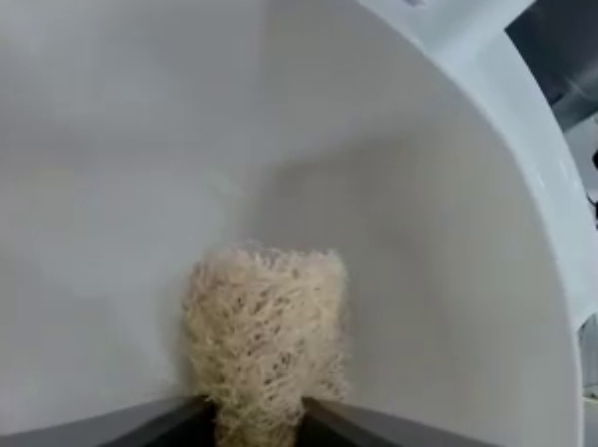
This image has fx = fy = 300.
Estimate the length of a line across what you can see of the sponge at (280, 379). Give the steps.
Physical size ≈ 5.2 cm
Edge pixels: (193, 379), (344, 379)
Size in the image = 344 - 193 = 151 px
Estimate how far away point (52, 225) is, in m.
0.12
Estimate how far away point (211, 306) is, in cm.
9.6
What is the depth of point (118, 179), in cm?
12.4
